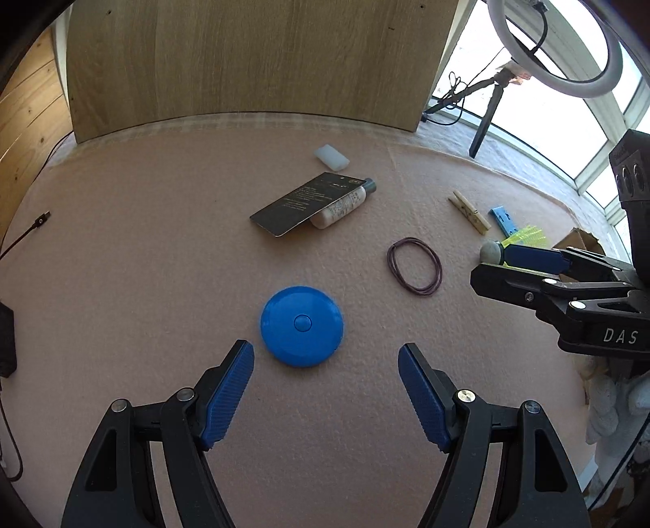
(1) What's the camera's distance to the surface at (286,150)?
[a] 23.4 cm [b] 48.9 cm [c] 102.4 cm
Solution: a
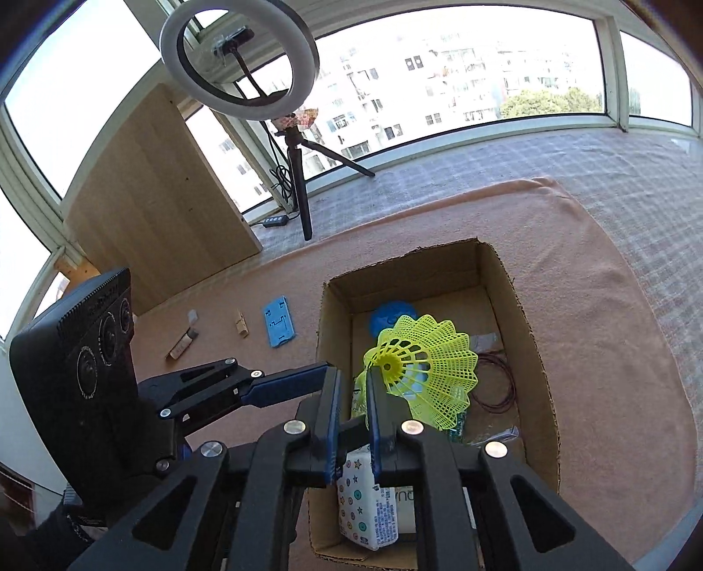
(2) What's the camera's distance to the surface at (330,99)?
[a] 91.8 cm [b] 8.6 cm [c] 41.7 cm [d] 19.0 cm
Solution: c
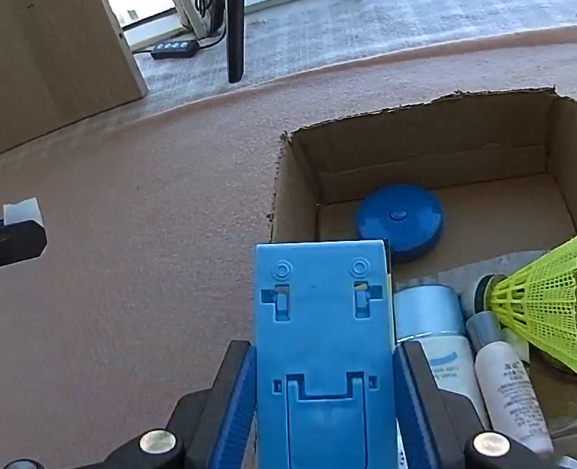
(3) What's the camera's distance to the surface at (104,290)?
[a] 32.1 cm [b] 52.7 cm
Solution: a
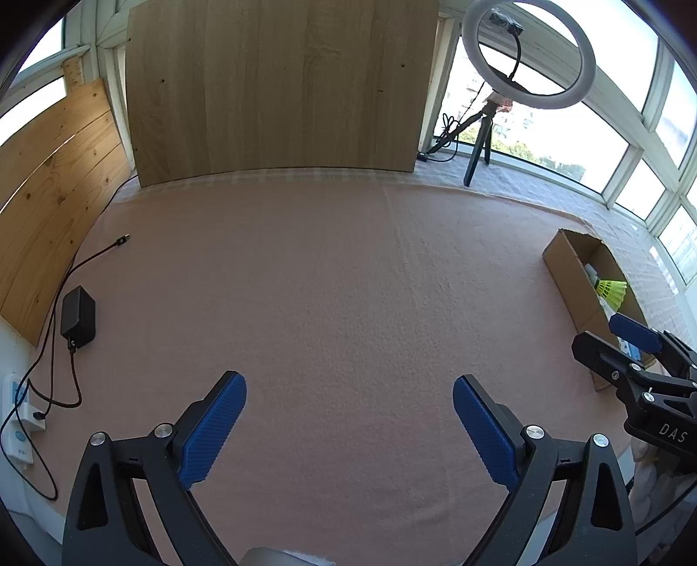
(4) What's the camera's distance to the surface at (305,486)?
[a] 11.9 cm [b] 38.0 cm [c] 17.5 cm [d] 25.8 cm
Solution: c
